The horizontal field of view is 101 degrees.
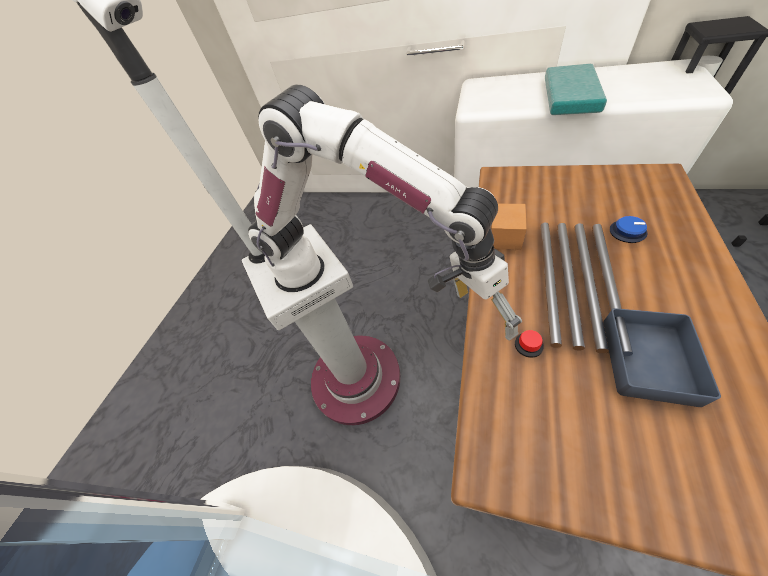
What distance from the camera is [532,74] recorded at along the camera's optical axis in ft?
5.79

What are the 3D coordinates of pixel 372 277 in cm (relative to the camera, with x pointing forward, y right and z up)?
(213.2, -7.8, 7.1)

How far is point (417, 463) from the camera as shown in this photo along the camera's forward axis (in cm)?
141.7

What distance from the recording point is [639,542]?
1.842 feet

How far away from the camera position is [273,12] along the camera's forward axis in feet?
6.02

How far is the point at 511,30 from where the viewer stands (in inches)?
65.42

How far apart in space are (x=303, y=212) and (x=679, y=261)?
2.44 m

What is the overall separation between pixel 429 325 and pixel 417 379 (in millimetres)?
332

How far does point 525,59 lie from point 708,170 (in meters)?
1.44

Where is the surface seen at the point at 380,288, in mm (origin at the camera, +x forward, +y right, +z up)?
(2063, -23, -3)

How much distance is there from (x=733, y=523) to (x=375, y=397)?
1.23 m

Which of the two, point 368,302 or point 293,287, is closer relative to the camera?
point 293,287

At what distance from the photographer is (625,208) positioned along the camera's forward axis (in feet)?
3.44

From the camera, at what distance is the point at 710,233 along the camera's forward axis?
933 mm

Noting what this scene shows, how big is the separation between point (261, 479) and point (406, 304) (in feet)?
3.77

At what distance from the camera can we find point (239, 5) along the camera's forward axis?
184.8 cm

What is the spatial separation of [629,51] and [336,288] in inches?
77.44

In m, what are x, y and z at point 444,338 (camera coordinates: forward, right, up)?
(1.770, 0.340, -0.283)

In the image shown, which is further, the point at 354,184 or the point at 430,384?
the point at 354,184

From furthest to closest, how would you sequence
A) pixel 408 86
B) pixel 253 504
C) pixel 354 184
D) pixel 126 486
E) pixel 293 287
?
pixel 354 184
pixel 408 86
pixel 126 486
pixel 253 504
pixel 293 287

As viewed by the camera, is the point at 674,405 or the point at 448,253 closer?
the point at 674,405

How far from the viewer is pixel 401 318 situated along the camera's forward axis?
6.222 ft

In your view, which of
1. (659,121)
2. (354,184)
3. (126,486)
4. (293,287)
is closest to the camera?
(293,287)
